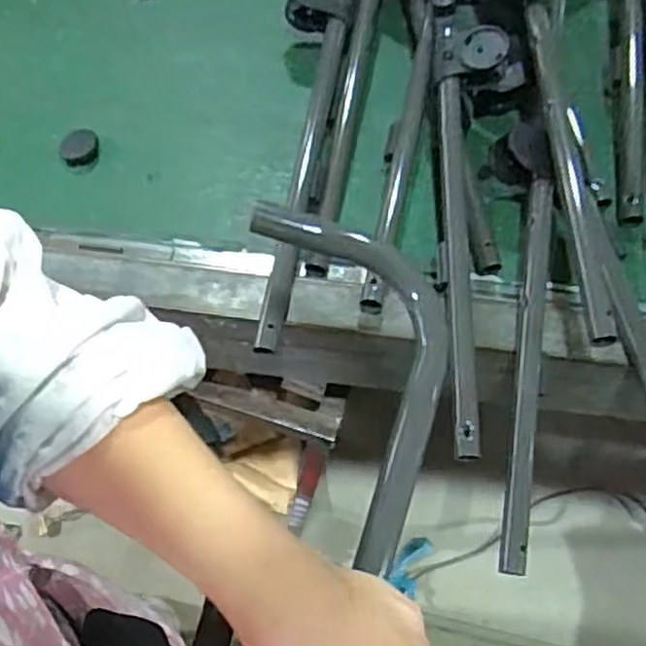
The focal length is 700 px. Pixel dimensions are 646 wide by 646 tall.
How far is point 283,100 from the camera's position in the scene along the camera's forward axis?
705mm

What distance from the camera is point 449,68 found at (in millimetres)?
653

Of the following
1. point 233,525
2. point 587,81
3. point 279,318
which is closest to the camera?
point 233,525

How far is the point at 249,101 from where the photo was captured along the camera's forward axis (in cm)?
70.0

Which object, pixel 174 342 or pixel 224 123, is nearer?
pixel 174 342

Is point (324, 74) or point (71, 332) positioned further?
point (324, 74)

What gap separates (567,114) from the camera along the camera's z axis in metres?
0.738

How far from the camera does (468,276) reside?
2.058ft

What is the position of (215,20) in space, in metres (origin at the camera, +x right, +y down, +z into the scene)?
(-0.106, -0.278, 0.734)

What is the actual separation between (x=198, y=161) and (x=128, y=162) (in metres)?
0.062

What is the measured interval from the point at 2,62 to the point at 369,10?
13.65 inches

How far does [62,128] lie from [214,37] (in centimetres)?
17.3

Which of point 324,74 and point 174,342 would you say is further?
point 324,74

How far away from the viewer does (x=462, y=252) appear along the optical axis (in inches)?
24.95

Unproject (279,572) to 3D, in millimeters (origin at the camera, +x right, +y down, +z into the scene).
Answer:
(-18, 100, 269)

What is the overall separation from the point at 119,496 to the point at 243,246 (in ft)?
1.189

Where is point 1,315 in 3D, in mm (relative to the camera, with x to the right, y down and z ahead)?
(-135, -2, 291)

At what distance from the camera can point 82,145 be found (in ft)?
2.123

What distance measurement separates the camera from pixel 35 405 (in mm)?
276

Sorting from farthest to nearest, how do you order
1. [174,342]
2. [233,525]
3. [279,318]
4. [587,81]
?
[587,81], [279,318], [174,342], [233,525]

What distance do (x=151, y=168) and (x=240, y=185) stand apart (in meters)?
0.079

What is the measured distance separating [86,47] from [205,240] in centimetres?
23.1

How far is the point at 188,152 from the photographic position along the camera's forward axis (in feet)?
2.182
